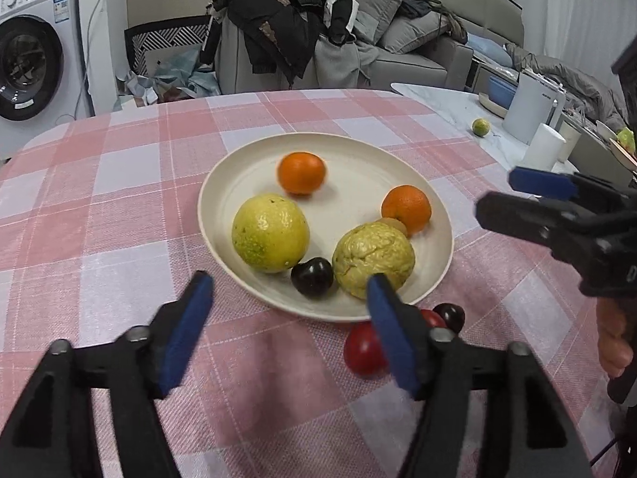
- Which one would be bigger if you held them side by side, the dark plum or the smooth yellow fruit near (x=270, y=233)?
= smooth yellow fruit
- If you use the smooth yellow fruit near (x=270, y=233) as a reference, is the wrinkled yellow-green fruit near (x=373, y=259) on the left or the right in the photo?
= right
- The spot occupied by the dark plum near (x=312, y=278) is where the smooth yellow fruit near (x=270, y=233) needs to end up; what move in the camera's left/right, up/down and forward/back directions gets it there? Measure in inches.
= 0.9 to the right, then 1.1 down, then 0.2 forward
